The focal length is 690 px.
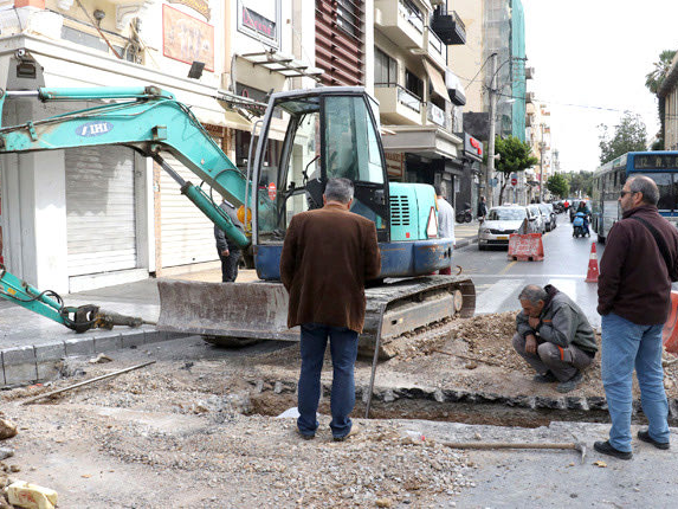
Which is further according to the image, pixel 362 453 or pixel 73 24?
pixel 73 24

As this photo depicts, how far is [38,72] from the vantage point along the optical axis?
31.3 feet

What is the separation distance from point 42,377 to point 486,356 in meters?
4.65

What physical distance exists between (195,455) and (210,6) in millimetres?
11888

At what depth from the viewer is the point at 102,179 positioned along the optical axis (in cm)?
1244

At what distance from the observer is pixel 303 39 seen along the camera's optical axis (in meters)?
18.2

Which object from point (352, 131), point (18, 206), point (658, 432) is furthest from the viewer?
point (18, 206)

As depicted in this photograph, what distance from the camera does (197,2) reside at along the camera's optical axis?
45.0ft

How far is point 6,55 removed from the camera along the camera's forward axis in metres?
9.45

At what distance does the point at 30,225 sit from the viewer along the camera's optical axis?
1062 cm

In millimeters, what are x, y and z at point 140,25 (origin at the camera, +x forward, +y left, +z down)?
(12103, 3485, -4014)

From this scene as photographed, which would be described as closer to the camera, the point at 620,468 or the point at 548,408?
the point at 620,468

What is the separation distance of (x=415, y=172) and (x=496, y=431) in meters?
31.7

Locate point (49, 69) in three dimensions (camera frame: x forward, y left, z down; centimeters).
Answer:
(942, 395, -253)

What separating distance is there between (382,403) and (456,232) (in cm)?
2644

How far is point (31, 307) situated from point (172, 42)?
7000 millimetres

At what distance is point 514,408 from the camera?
590cm

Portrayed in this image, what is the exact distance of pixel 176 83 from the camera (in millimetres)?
11577

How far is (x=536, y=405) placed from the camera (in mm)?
5871

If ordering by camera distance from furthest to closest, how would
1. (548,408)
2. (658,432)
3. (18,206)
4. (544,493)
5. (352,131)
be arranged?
1. (18,206)
2. (352,131)
3. (548,408)
4. (658,432)
5. (544,493)

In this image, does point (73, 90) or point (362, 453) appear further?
point (73, 90)

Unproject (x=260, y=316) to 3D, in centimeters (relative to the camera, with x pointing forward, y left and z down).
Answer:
(709, 80, 64)

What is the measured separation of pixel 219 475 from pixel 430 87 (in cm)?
3177
